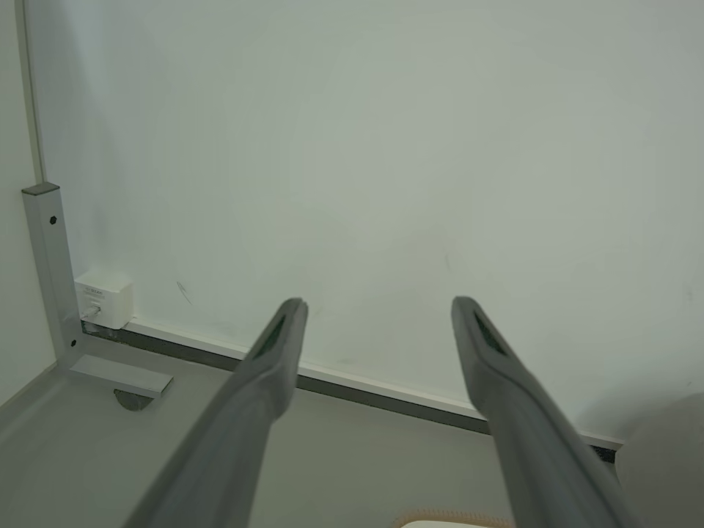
depth from camera for pixel 556,504
(A) 0.026 m
(B) 0.050 m
=> (B)
What's the distance to pixel 264,210 from the camera position?
(A) 0.440 m
(B) 0.222 m
(C) 0.619 m
(D) 0.312 m
=> (C)
the depth at pixel 64,84?
(A) 0.194 m
(B) 0.334 m
(C) 0.576 m
=> (C)
Camera-to-pixel 417,454 range?
(A) 0.342 m
(B) 0.681 m
=> (B)
is pixel 683,105 behind pixel 90,56 depth-wise
(A) Yes
(B) No
=> (B)
Checking: how far is pixel 522,255 from my camera right now?
(A) 0.386 m
(B) 0.906 m
(C) 0.591 m
=> (C)
Please give distance of pixel 522,255 from pixel 683,105.
(A) 0.303 m
(B) 0.889 m
(C) 0.519 m
(D) 0.177 m
=> (A)
